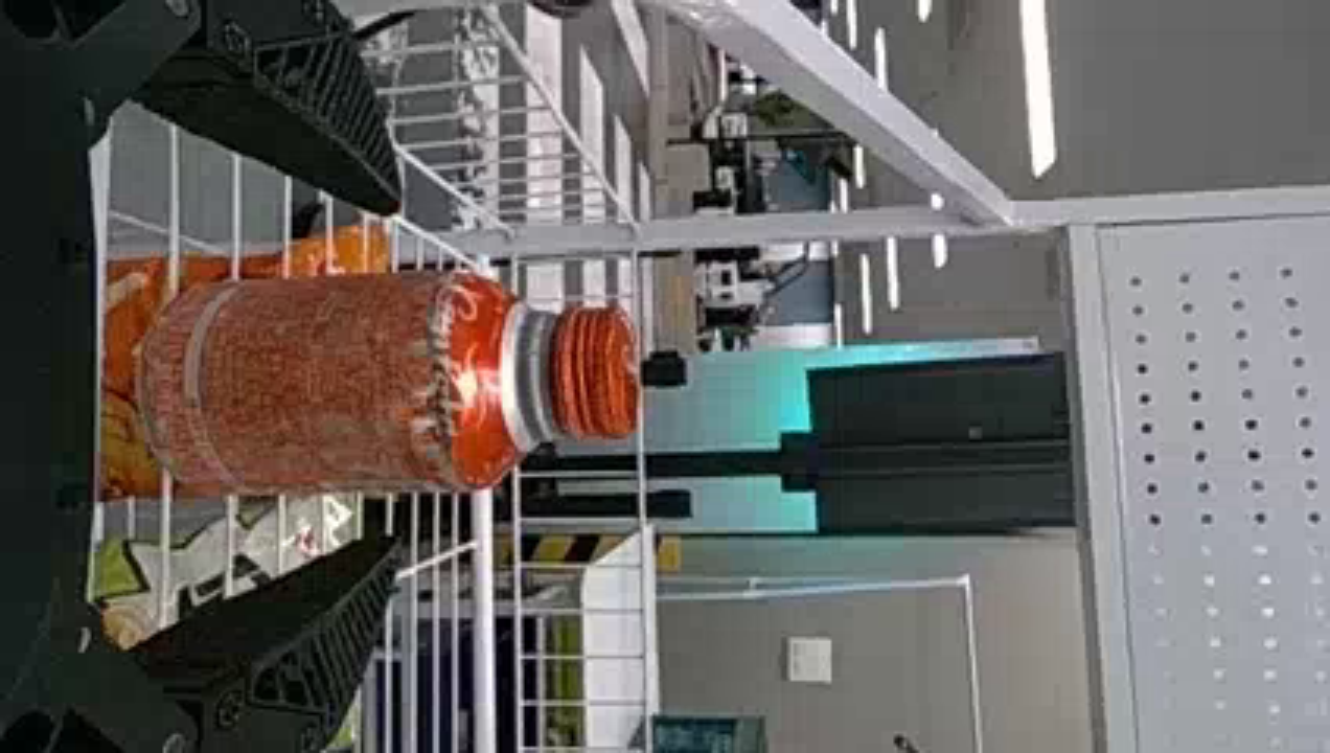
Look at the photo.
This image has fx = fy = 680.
- I'm about to grab the orange bottle at (x=371, y=384). How wide is it?
- 57 mm
- longest dimension the orange bottle at (x=371, y=384)
- 133 mm
- Need depth of the orange bottle at (x=371, y=384) from the camera.
- 171 mm
